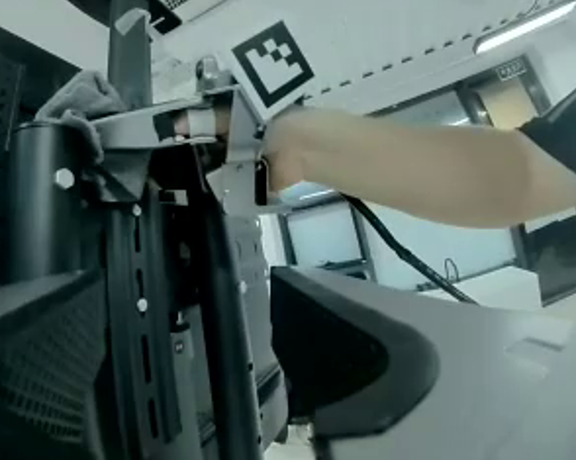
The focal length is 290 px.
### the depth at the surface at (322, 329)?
Roughly 82 millimetres

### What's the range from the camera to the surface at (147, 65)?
Roughly 301 millimetres

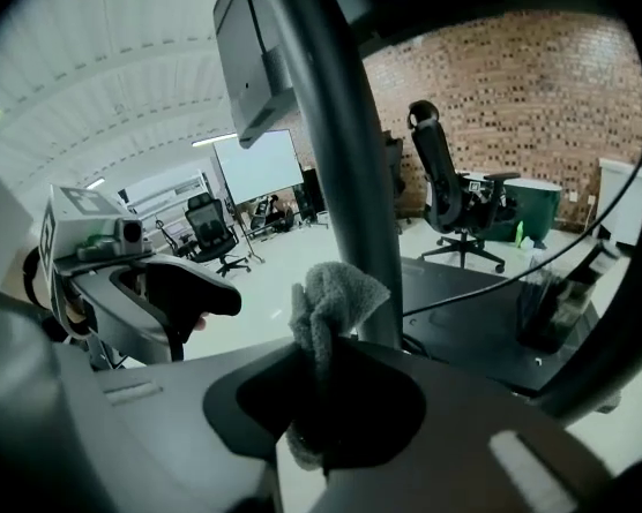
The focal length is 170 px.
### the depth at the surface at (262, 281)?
Roughly 1845 millimetres

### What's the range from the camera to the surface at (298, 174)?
Roughly 2572 millimetres

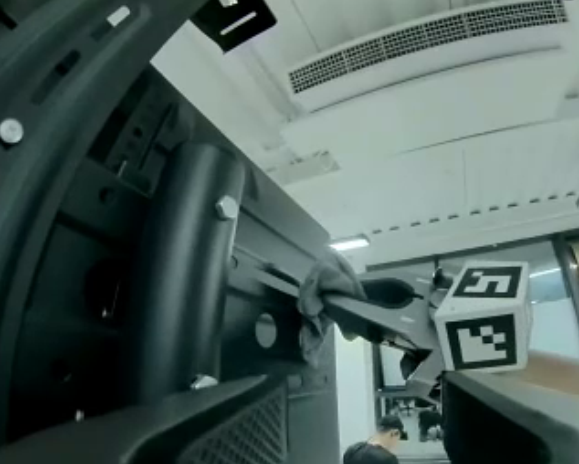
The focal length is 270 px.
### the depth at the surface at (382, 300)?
Roughly 281 millimetres

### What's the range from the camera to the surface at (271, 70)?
Roughly 1567 millimetres

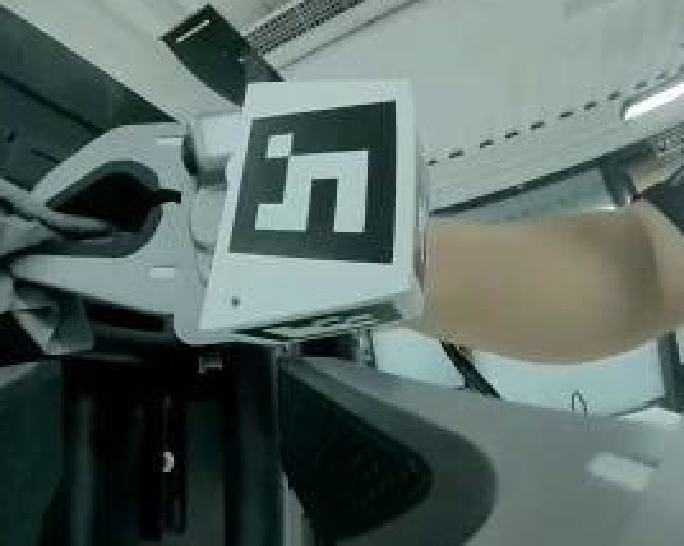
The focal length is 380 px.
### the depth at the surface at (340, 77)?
Roughly 1787 millimetres

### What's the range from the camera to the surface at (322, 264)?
Roughly 116 millimetres

